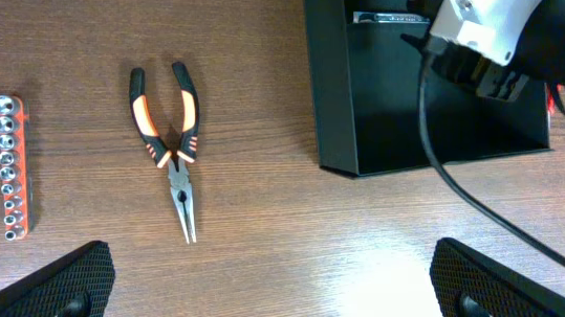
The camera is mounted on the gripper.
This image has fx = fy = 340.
Input: Is the orange-handled pliers seen at <180, 181> inside 50 centimeters of the manipulator's finger tips?
Output: Yes.
Input: Does the socket rail seen at <11, 166> lie on the left-hand or right-hand side of the gripper?
Output: Left.
Input: Along the tool's pointing axis, how far past the tip is the socket rail seen at <11, 166>? No need to be exact.
Output: 17 centimeters.
